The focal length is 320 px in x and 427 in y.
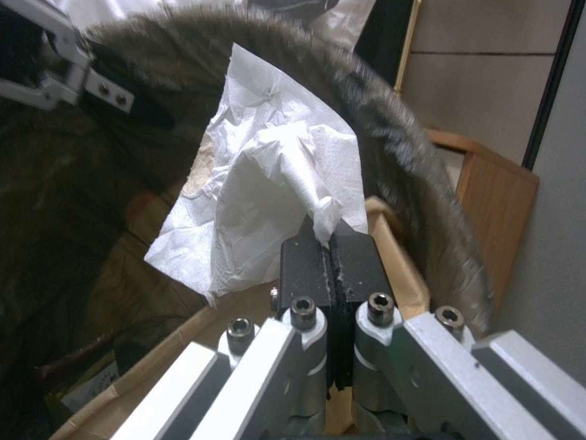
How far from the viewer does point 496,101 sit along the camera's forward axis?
0.70 metres

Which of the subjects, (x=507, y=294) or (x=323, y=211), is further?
(x=507, y=294)

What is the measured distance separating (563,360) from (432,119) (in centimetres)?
48.5

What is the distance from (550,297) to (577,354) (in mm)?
85

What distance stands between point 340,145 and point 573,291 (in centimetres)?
68.1

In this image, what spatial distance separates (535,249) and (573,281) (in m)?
0.07

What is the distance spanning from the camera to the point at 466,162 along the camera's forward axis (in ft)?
1.47

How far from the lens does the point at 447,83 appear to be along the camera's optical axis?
789 millimetres

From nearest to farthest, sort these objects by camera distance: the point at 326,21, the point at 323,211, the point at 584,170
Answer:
the point at 323,211
the point at 584,170
the point at 326,21

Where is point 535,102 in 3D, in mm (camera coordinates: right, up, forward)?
(499, 181, 639)

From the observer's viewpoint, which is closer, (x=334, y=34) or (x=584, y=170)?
(x=584, y=170)

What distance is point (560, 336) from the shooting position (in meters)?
0.60

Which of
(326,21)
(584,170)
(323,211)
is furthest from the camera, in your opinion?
(326,21)

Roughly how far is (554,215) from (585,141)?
0.11 m

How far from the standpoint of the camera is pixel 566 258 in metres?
0.59

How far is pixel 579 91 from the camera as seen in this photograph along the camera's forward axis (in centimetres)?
58.1

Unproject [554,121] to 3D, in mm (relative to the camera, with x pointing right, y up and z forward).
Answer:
(515, 145, 611)

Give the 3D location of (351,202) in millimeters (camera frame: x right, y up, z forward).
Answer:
(27, 6, 145)

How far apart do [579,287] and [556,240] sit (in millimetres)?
73

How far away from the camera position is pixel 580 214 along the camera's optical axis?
0.58 m

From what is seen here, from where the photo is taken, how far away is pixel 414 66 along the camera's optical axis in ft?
2.84

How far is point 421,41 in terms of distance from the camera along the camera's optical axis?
0.85 meters
